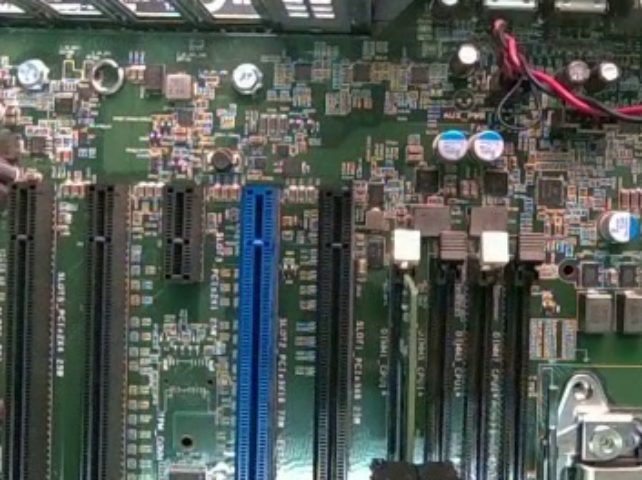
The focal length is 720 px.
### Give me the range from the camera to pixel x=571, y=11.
17.6 cm

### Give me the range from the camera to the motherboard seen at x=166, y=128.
19.9 cm

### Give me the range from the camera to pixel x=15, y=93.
20.2 cm

